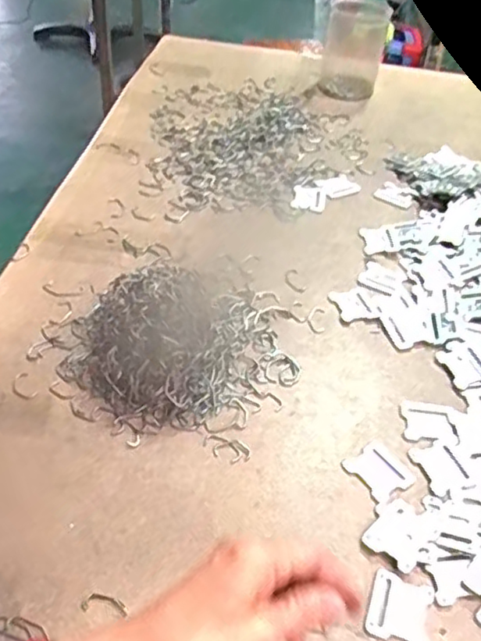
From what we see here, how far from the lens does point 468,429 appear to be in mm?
579

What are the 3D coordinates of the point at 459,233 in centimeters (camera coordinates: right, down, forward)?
(27.2, -10.7, 78.4)

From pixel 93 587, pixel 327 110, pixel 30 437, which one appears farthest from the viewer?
pixel 327 110

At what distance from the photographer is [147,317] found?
57.4cm

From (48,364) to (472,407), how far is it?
0.412 m

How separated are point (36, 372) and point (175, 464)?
0.170 m

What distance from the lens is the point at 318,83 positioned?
1134mm

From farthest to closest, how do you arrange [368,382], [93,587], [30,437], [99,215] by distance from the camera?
[99,215]
[368,382]
[30,437]
[93,587]

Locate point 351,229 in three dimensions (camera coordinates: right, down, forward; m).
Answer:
(0.142, -0.115, 0.806)

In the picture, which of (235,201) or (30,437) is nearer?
(30,437)

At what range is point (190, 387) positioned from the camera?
569 millimetres

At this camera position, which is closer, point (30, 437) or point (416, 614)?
point (416, 614)

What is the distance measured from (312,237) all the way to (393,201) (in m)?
0.147

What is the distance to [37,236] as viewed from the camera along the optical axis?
757 mm

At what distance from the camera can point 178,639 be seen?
289 mm

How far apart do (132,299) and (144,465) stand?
0.506 feet

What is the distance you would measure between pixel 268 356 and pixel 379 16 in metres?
0.733

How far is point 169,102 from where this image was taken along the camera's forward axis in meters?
1.029

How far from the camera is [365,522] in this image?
507 mm

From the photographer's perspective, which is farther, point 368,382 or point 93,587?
point 368,382

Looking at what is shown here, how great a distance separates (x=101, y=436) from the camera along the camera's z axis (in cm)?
55.2

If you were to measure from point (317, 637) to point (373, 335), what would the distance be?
1.077ft

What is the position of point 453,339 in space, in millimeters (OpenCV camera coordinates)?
(225, 20, 663)
